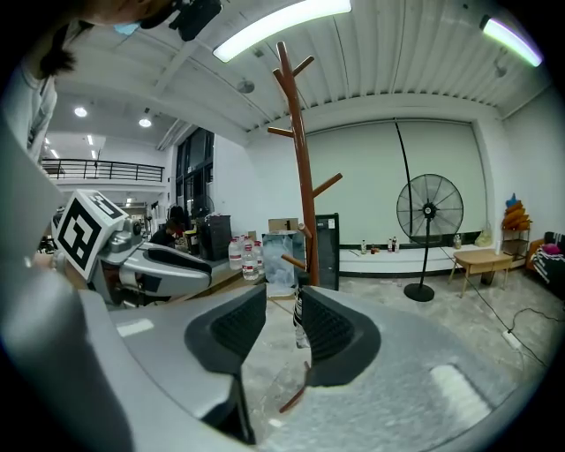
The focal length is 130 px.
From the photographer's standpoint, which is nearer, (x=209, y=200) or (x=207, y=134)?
(x=209, y=200)

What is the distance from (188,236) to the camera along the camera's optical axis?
8.705ft

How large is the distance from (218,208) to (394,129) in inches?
156.13

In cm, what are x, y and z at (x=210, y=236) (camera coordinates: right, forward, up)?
(-129.0, 220.9, -27.0)

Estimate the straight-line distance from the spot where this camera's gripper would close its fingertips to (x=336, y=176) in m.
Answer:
0.29

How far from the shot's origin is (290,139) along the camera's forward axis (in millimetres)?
2195

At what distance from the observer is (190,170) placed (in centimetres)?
425.3

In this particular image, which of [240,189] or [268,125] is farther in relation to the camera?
[240,189]

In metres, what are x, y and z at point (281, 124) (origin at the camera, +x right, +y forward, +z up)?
(-0.029, 2.135, 1.780)

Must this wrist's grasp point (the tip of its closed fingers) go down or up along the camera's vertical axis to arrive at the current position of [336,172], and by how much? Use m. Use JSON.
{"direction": "up", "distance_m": 0.862}

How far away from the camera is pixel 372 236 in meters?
1.89

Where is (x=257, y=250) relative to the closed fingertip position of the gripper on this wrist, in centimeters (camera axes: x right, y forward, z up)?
(-39.0, 193.2, -40.4)

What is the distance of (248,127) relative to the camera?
232.4cm

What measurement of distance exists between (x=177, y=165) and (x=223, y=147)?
405.1 cm

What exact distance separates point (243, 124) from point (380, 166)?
8.421 feet

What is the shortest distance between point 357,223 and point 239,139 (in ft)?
8.90

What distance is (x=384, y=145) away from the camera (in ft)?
5.40

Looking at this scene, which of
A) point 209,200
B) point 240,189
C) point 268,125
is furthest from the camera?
point 209,200

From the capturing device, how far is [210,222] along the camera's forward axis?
86.70 inches

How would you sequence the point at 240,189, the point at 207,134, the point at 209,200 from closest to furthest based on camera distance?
1. the point at 240,189
2. the point at 209,200
3. the point at 207,134

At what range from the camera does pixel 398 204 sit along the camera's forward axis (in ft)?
4.22

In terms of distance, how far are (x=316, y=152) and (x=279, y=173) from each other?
30.24 inches

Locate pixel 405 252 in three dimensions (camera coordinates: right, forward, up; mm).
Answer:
(1855, 1567, -482)

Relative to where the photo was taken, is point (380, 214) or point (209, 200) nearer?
point (380, 214)

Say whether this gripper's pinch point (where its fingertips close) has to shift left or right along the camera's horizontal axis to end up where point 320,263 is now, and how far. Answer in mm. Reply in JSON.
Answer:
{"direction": "right", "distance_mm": 444}

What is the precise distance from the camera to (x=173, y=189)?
4950mm

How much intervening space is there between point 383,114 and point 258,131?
225.6 centimetres
